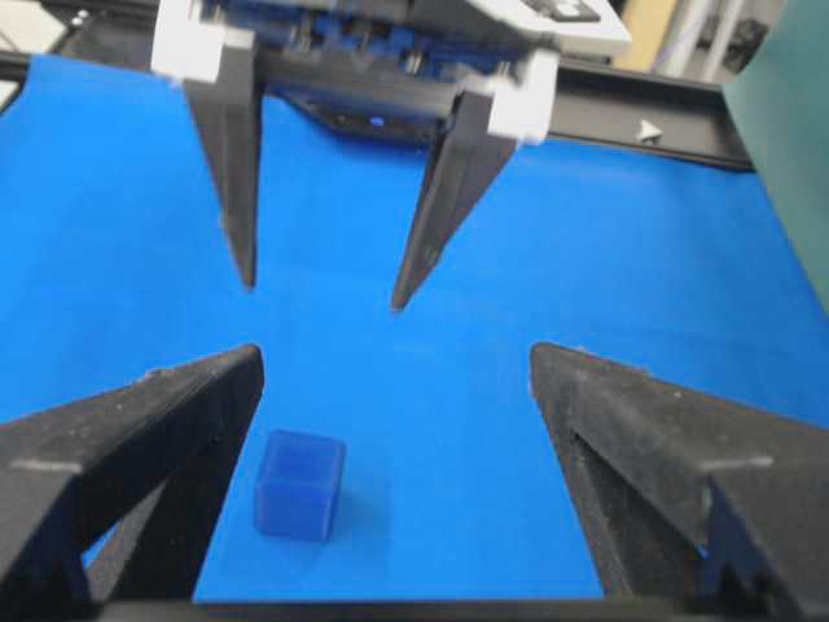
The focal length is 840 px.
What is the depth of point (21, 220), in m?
0.563
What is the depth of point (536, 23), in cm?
103.2
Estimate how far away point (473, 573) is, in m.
0.435
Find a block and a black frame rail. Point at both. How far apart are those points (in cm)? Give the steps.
Block: at (301, 485), depth ≈ 39.5 cm
Black frame rail: at (649, 109), depth ≈ 82.9 cm
Offset across the image ≈ 40.5 cm
Depth offset = 82.9 - 39.5 = 43.4 cm
Total distance = √(offset across the image² + depth offset²) = √(40.5² + 43.4²) = 59.4 cm
